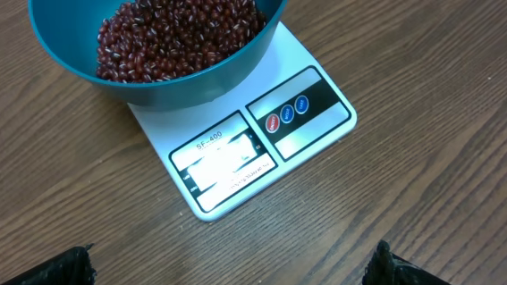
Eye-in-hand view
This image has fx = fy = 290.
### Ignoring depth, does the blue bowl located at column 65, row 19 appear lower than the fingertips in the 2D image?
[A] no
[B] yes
[A]

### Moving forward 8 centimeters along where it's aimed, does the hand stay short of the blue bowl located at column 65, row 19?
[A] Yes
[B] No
[A]

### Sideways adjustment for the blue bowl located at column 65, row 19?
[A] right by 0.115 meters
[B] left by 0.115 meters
[B]

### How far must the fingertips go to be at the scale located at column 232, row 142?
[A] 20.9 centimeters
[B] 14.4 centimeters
[B]

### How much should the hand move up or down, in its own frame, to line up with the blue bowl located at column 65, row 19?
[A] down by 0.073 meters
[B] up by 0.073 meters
[B]

